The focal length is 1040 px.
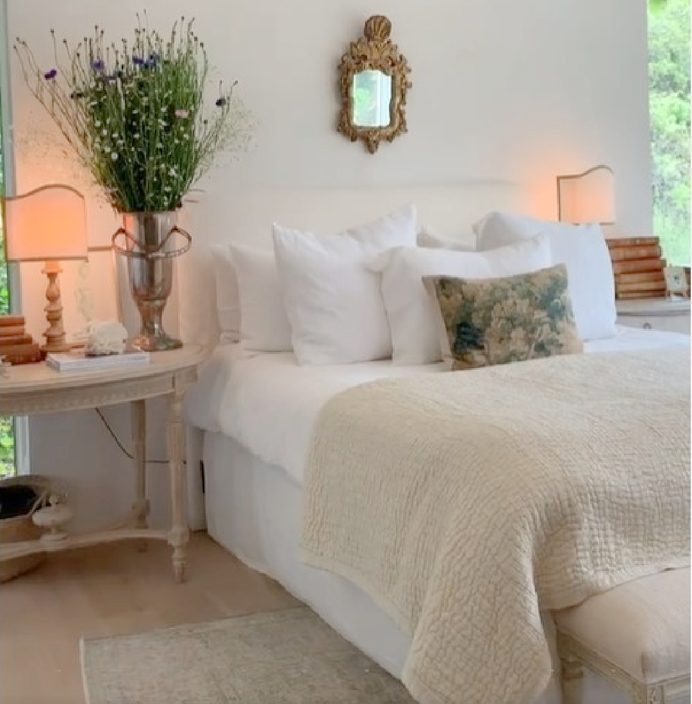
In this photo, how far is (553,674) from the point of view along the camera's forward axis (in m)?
2.02

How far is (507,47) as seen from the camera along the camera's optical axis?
13.8ft

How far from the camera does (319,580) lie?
2764 mm

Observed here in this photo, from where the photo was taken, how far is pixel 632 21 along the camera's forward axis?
4.46 m

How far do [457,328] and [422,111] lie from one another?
141 centimetres

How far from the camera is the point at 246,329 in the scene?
11.2ft

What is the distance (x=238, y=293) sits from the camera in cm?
351

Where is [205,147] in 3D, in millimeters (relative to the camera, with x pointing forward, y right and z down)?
(3453, -467, -680)

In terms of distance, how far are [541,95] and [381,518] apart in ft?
8.50

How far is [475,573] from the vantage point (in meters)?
1.89

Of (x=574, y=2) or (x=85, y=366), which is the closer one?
(x=85, y=366)

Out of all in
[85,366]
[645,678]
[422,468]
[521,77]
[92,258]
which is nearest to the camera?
[645,678]

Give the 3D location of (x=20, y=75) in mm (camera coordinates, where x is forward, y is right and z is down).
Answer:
(3354, -1051, -894)

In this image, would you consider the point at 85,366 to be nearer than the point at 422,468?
No

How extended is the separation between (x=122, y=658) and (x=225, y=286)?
136 centimetres

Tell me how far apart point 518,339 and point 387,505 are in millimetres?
874

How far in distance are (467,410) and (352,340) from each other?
0.98 meters

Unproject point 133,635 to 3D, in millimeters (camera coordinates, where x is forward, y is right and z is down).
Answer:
(2785, -569, 761)

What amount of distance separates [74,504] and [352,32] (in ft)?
6.54

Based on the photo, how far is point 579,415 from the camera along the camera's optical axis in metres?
2.20

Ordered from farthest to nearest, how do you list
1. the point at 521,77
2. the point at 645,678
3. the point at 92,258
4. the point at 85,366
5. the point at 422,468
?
the point at 521,77 > the point at 92,258 > the point at 85,366 > the point at 422,468 > the point at 645,678

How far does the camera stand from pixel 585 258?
11.7 feet
